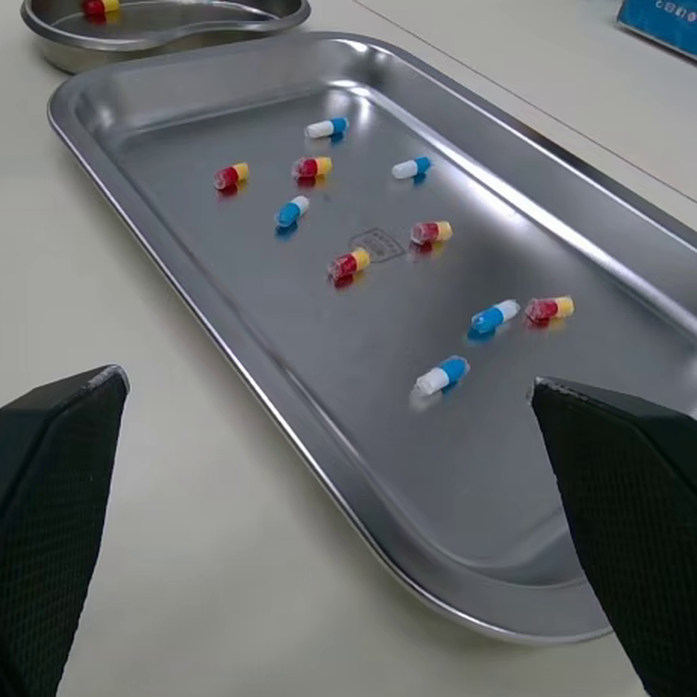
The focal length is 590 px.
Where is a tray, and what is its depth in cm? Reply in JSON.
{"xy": [162, 18], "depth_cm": 38.9}
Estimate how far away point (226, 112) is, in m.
0.315
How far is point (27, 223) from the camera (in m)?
0.243
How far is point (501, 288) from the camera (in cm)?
24.8
